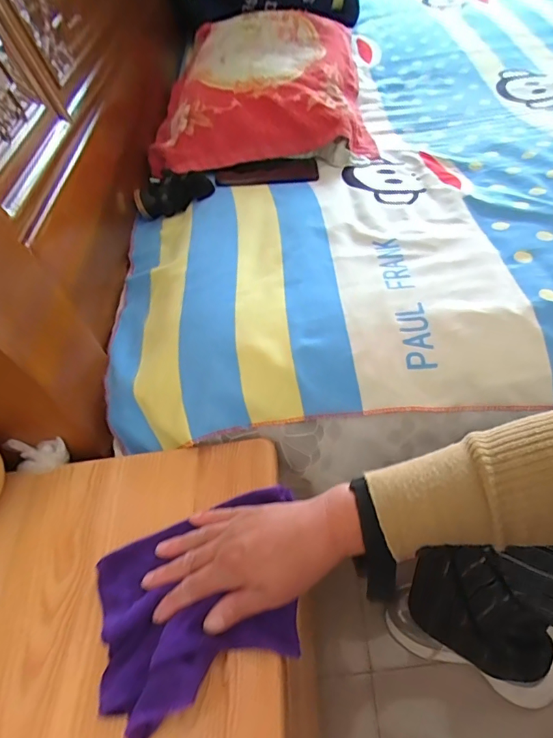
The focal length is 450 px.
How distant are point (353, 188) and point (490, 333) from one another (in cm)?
35.5

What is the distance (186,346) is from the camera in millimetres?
505

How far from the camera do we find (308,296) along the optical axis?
536 millimetres

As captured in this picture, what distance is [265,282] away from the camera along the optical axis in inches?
22.05

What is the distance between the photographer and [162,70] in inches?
46.51

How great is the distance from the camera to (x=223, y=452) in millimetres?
463

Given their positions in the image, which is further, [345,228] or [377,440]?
[345,228]

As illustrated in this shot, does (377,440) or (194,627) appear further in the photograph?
(377,440)

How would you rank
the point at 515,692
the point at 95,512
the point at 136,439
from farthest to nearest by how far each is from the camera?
the point at 515,692 > the point at 136,439 > the point at 95,512

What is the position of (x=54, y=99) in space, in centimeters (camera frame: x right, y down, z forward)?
(-24.4, -29.5, 59.8)

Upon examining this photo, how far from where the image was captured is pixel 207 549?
0.35 meters

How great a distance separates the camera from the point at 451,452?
1.067 ft

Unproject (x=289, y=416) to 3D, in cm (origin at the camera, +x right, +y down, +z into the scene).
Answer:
(1.5, 5.2, 45.9)

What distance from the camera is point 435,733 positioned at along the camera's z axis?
1.05 meters

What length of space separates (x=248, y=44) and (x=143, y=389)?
826 mm

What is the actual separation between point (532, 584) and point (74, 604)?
0.39 metres

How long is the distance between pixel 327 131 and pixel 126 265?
380mm

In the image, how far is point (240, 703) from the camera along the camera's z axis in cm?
30.1

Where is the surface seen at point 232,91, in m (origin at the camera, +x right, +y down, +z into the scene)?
(-0.062, -0.429, 0.809)

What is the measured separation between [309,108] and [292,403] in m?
0.56

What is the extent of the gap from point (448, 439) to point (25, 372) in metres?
0.41

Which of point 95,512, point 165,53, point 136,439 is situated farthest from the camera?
point 165,53

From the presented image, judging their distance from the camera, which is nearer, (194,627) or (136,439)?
(194,627)
